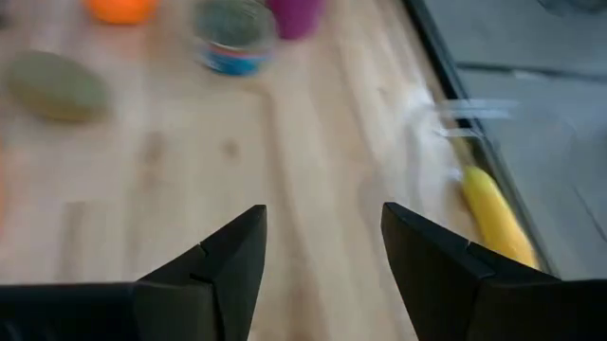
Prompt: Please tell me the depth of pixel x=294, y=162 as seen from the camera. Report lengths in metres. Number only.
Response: 0.30

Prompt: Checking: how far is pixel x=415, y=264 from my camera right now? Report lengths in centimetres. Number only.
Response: 8

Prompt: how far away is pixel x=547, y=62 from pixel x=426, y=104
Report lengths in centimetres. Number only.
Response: 244

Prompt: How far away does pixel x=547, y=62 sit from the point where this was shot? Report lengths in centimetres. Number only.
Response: 214

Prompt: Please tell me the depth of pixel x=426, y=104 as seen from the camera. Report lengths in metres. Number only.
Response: 0.39

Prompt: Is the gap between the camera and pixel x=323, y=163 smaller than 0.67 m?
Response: Yes

